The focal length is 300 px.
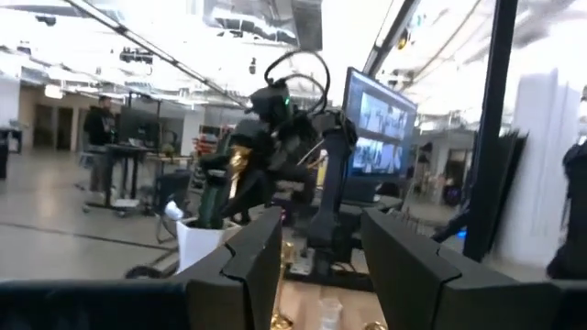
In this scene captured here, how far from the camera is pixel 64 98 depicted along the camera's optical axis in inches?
168.18

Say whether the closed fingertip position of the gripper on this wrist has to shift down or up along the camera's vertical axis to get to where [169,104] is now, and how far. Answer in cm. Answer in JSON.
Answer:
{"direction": "up", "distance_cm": 89.1}

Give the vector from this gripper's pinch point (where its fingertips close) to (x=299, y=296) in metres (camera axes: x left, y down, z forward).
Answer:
(0.004, 0.214, 0.427)

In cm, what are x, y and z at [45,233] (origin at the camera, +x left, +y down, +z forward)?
(208.9, 54.6, 244.8)

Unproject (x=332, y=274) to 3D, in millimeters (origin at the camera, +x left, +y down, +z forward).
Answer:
(-76, 223, 619)

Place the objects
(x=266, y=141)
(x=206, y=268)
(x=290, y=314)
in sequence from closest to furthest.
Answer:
(x=206, y=268)
(x=266, y=141)
(x=290, y=314)

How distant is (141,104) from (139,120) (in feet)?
1.378

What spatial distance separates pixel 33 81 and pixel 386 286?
5692mm

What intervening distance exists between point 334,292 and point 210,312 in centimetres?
56.6

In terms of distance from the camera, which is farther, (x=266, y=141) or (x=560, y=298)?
(x=266, y=141)

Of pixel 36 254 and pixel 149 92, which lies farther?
pixel 149 92

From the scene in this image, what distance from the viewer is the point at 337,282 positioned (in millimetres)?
590

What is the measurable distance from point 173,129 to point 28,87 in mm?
2189

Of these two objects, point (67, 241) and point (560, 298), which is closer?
point (560, 298)

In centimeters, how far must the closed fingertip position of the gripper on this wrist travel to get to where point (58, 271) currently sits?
253.0

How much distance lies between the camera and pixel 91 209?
306.0cm

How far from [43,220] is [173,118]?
191.5 centimetres

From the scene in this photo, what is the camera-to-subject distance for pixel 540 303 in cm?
3.8

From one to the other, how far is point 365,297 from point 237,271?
55.3cm

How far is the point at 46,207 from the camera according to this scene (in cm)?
297.6

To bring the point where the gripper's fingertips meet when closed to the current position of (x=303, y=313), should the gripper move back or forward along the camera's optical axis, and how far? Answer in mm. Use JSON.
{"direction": "forward", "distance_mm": 384}

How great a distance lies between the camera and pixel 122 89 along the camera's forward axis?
13.529ft

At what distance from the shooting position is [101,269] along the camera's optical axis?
2039 millimetres

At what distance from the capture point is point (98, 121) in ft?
12.431

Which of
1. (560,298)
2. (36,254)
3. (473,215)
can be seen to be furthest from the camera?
(36,254)

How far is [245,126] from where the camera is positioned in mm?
428

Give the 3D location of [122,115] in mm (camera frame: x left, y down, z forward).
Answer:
(2159, -657, 3668)
